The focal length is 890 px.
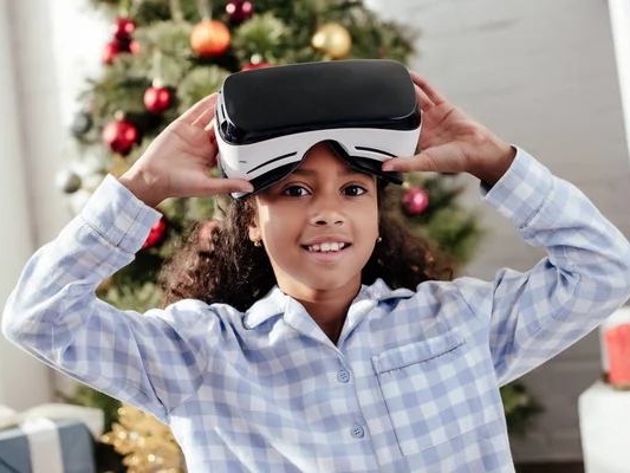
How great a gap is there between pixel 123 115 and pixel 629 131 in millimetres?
1113

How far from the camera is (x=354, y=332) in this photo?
1.12 meters

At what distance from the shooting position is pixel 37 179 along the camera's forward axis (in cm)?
277

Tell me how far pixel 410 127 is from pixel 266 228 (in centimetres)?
22

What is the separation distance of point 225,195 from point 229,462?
0.43m

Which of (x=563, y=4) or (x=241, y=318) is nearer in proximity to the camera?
(x=241, y=318)

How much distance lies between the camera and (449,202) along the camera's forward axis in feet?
6.65

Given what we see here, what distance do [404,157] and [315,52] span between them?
95cm

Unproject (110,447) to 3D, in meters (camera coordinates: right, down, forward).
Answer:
(-0.50, 0.51, 2.16)

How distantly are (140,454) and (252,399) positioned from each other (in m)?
0.99

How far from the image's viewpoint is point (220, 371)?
3.54ft

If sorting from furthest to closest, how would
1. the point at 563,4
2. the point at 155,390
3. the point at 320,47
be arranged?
the point at 563,4, the point at 320,47, the point at 155,390

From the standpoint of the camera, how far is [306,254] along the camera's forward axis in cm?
109

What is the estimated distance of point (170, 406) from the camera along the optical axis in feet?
3.56

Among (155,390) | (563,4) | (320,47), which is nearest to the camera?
(155,390)

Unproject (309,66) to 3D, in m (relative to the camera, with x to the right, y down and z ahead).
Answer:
(-0.01, -0.20, 1.03)

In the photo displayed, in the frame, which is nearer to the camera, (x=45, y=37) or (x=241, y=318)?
(x=241, y=318)

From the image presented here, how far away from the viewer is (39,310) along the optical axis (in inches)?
38.6

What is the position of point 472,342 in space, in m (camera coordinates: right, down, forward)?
(0.20, 0.13, 1.12)

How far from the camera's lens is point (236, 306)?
1.27 m

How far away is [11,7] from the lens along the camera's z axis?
2771 mm

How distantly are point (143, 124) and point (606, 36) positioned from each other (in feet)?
3.96

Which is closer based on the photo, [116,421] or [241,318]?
[241,318]
